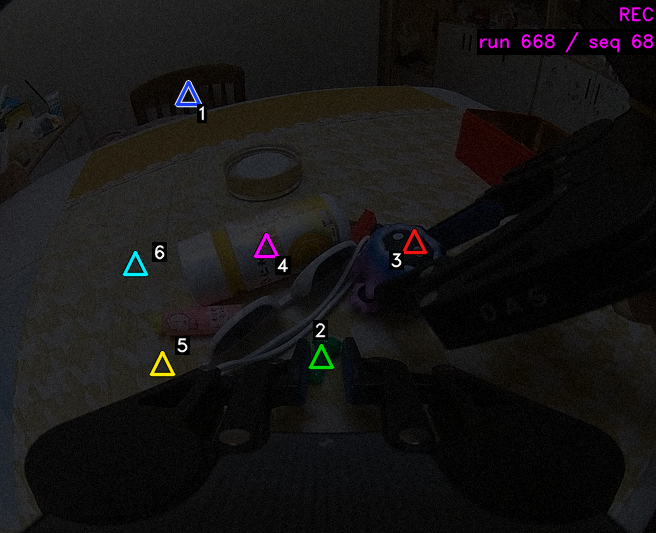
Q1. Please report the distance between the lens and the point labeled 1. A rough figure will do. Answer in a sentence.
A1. From where the picture was taken, the point labeled 1 is about 0.89 metres away.

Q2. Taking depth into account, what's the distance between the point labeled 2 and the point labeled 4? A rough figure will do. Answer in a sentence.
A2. The Euclidean distance from the point labeled 2 to the point labeled 4 measures 0.07 metres.

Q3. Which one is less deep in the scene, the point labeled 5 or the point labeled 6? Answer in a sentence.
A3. In the comparison between the point labeled 5 and the point labeled 6, the closer to the camera is the point labeled 5.

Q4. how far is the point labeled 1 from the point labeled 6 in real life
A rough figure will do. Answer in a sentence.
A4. A string stretched from the point labeled 6 to the point labeled 1 would measure 0.99 metres.

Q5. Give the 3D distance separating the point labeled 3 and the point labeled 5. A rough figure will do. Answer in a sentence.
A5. Going straight from the point labeled 3 to the point labeled 5 covers 0.16 metres.

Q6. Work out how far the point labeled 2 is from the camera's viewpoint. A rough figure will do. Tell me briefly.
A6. The depth of the point labeled 2 is 0.16 metres.

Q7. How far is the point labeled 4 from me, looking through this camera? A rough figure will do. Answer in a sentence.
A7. Measured from the camera, the point labeled 4 is 0.18 metres away.

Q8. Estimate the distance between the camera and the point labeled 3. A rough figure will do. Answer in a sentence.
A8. The picture puts the point labeled 3 at a depth of 0.16 metres.

